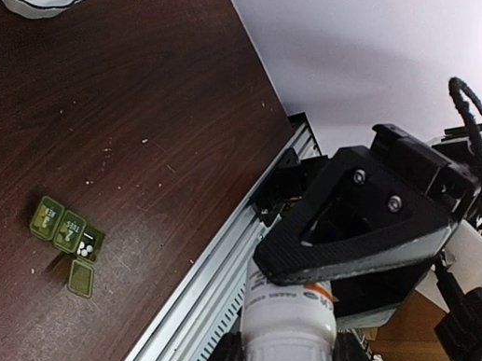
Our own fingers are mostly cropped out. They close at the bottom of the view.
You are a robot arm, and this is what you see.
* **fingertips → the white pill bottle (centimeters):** 1.3
